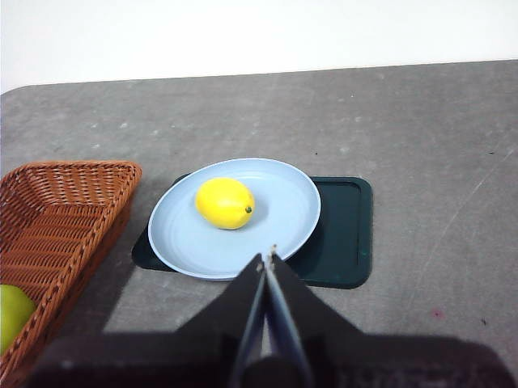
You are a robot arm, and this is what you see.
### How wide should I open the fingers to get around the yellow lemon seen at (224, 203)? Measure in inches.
2.6in

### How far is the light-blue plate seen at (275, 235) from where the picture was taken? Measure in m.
0.404m

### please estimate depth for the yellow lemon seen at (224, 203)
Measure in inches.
15.3in

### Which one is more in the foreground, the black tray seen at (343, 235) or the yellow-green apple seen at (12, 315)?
the yellow-green apple

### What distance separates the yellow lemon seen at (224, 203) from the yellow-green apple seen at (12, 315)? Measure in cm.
21.0cm

